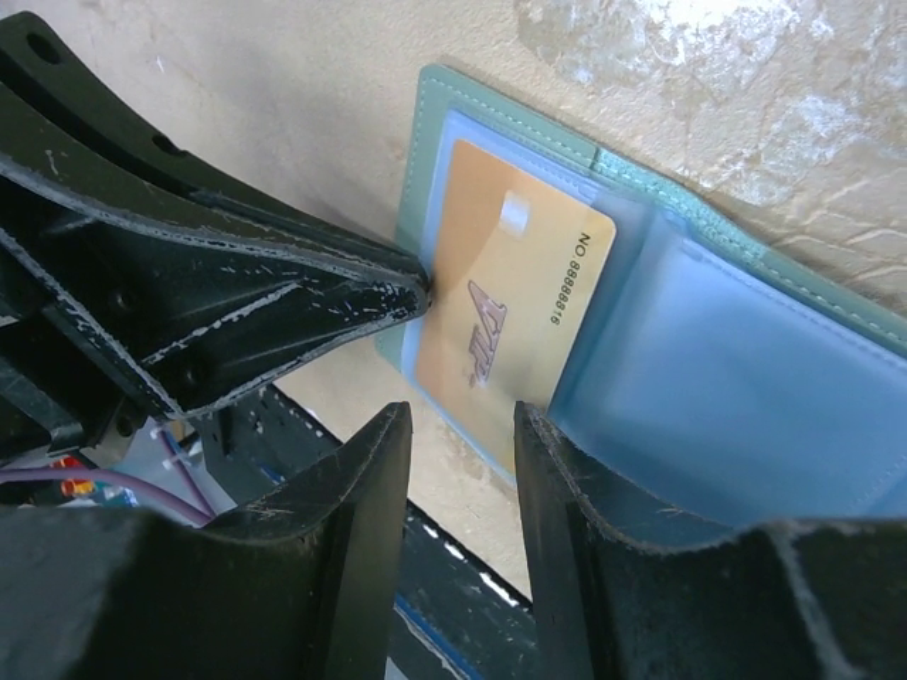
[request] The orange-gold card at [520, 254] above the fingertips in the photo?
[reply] Yes.
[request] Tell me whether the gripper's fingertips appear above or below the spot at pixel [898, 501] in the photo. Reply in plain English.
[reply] The gripper's fingertips appear above the spot at pixel [898, 501] in the photo.
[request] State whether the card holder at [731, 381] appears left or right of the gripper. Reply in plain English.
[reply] Going by the photo, right.
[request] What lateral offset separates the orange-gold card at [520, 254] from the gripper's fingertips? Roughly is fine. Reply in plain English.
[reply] Maybe 15mm right.
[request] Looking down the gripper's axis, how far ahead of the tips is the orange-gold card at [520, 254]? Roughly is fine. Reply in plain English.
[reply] 26mm or so.
